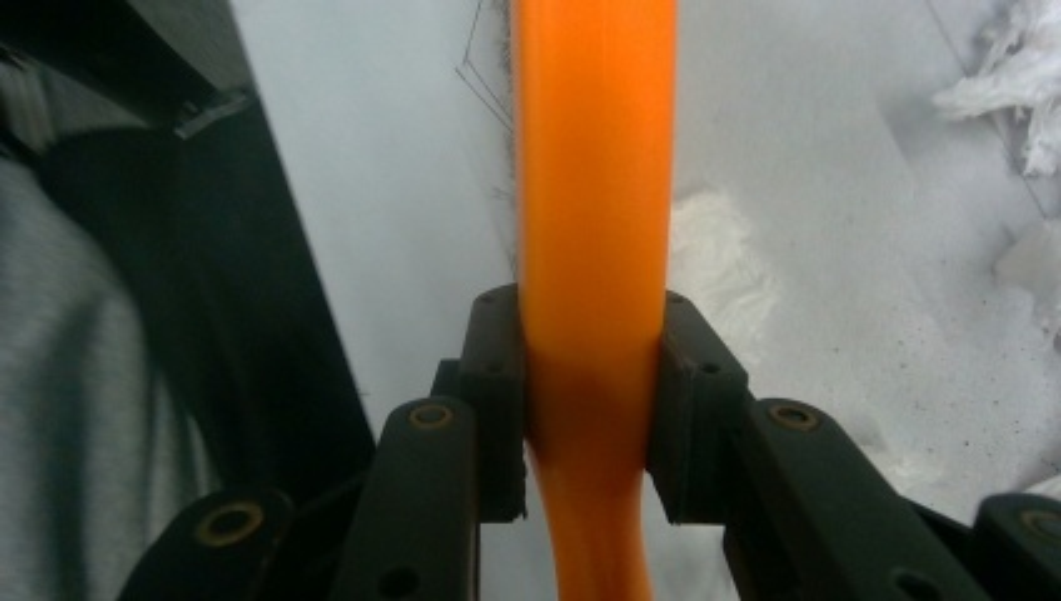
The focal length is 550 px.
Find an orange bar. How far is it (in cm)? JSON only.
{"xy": [594, 164], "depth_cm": 7.6}
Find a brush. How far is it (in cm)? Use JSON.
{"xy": [596, 216], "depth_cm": 7.8}
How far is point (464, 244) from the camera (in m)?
0.175
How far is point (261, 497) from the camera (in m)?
0.060
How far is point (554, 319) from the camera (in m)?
0.083
